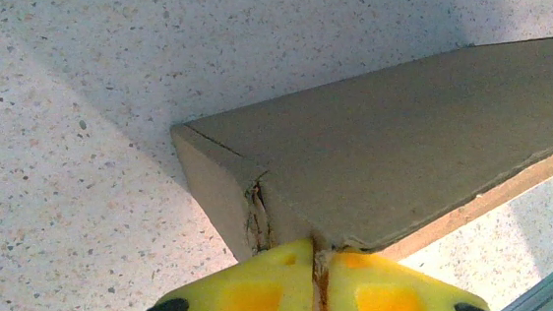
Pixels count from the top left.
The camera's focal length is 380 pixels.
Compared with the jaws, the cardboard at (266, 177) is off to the left.
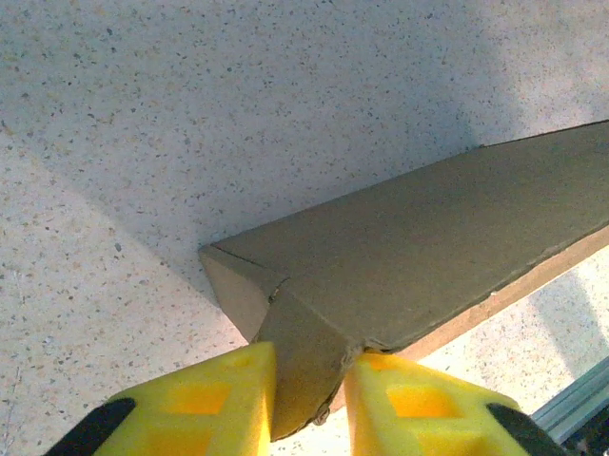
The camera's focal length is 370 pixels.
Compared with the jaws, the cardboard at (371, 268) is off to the right.
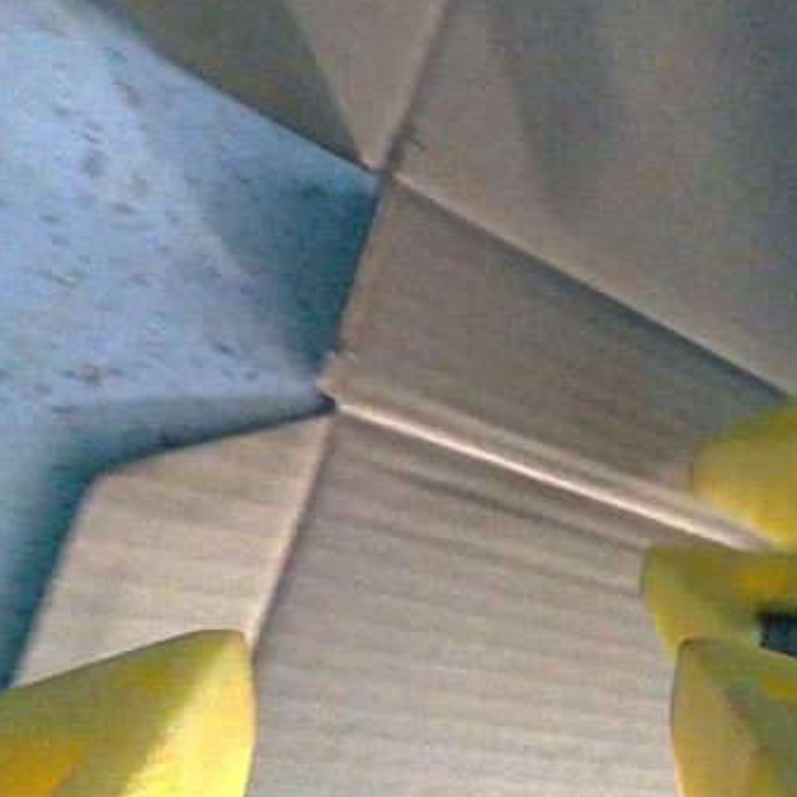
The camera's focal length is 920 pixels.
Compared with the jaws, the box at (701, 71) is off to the right.
